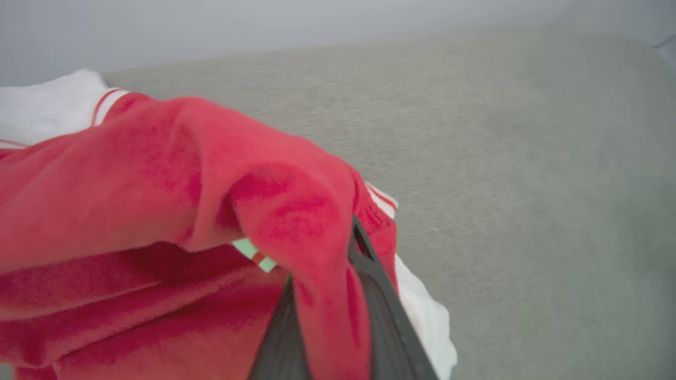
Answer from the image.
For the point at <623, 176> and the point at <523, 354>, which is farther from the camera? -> point at <623, 176>
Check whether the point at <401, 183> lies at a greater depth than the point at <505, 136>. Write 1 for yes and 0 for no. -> 0
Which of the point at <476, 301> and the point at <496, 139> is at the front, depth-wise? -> point at <476, 301>
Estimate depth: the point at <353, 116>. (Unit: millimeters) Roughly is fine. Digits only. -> 260
